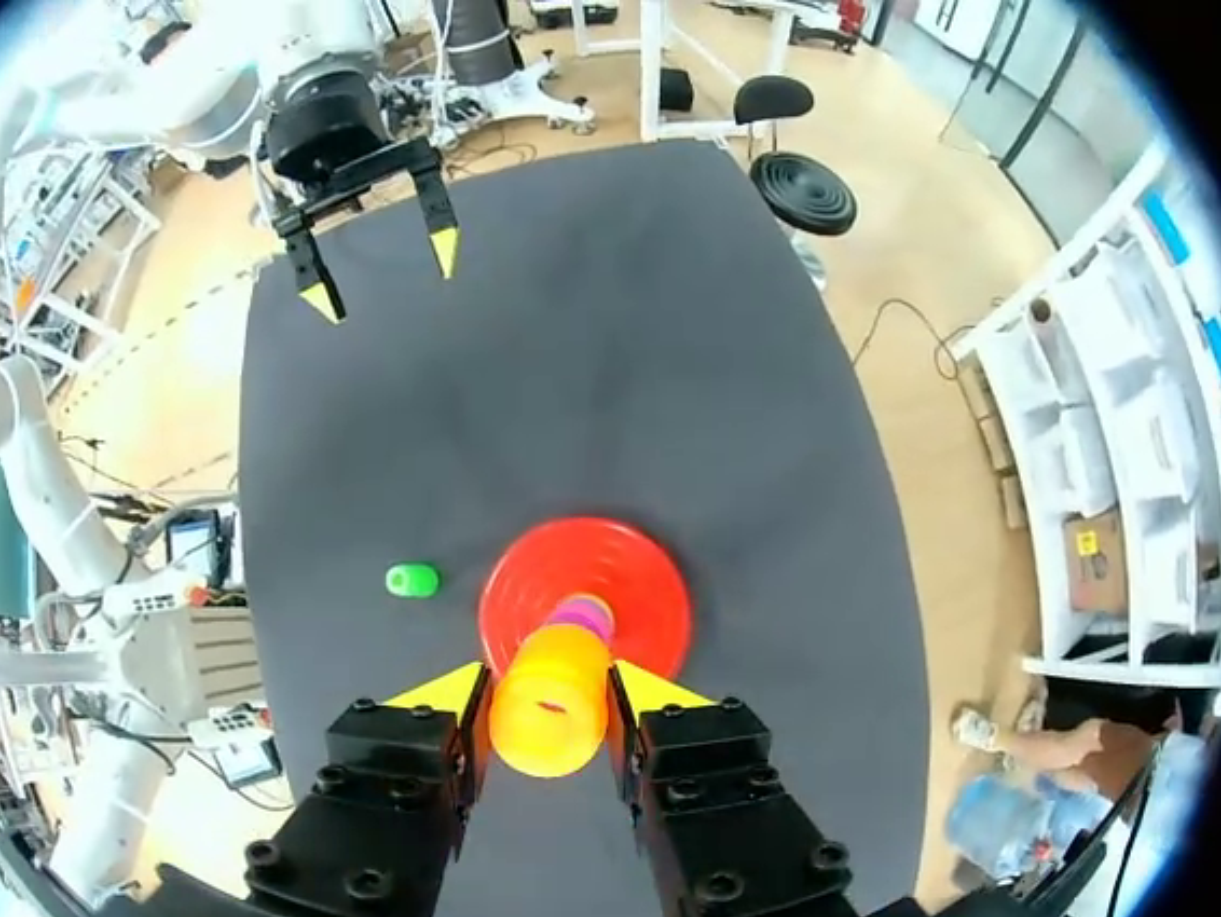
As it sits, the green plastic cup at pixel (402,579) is five centimetres tall.
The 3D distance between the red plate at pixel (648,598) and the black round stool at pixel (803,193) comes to one hundred sixteen centimetres.
